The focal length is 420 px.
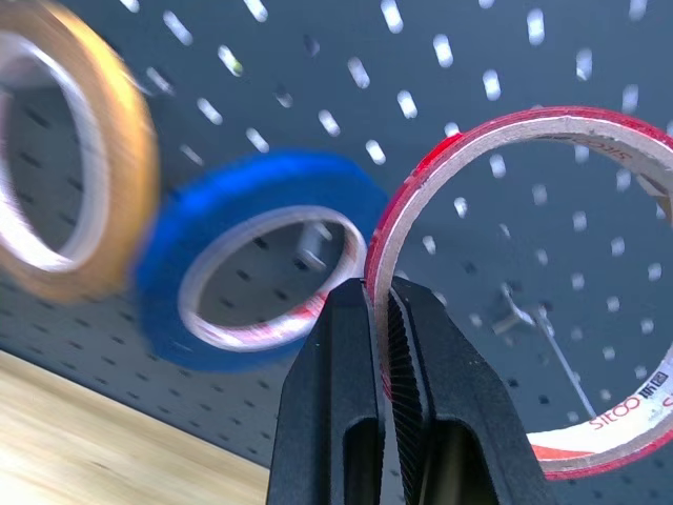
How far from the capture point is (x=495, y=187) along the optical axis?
0.574ft

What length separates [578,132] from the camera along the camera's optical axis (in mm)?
79

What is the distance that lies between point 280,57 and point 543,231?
134 mm

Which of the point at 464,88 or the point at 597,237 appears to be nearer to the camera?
the point at 464,88

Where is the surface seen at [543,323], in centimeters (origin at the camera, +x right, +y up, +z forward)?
(10.8, -3.8, 21.0)

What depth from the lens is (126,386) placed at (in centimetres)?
28.6

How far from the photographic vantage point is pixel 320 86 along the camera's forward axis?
0.16 m

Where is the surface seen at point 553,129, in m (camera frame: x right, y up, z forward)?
(0.042, 0.023, 0.078)

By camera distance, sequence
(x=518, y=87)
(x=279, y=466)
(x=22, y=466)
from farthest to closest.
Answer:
1. (x=22, y=466)
2. (x=518, y=87)
3. (x=279, y=466)

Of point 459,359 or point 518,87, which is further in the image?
point 518,87

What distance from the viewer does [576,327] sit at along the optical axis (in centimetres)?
20.9

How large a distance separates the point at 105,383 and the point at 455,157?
0.30 metres

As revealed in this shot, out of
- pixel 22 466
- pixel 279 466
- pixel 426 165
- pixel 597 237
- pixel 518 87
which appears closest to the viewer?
pixel 279 466

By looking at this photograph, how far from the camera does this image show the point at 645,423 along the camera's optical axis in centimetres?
9.6

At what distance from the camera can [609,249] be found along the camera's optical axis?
0.609 feet

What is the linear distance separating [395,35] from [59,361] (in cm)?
29.3

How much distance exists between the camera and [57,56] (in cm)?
12.2

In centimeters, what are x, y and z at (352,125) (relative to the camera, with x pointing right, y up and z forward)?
(0.8, 5.0, 16.6)

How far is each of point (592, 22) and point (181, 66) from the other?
15.1cm

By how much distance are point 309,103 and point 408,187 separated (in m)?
0.10

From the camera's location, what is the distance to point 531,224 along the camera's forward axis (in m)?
0.18

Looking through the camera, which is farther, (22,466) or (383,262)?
(22,466)

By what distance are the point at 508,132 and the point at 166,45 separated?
137 mm
